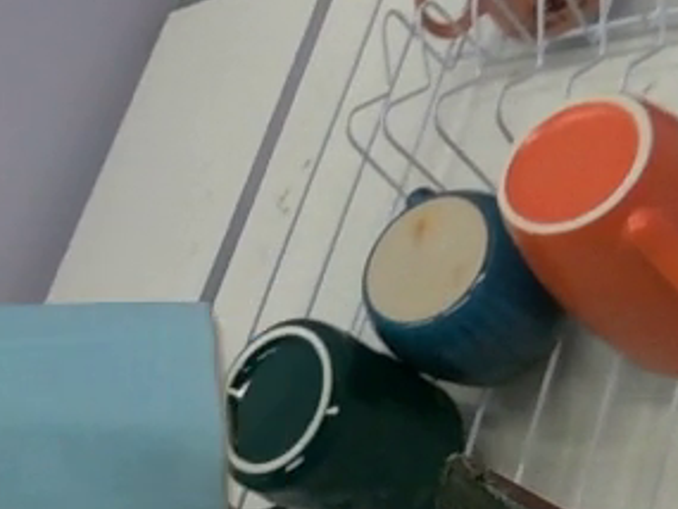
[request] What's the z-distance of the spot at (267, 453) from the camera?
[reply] 39.4 cm.
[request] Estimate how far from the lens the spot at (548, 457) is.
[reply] Looks like 43.6 cm.
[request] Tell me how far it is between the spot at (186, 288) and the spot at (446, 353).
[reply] ~34.0 cm
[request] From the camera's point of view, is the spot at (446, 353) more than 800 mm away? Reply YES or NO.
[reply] NO
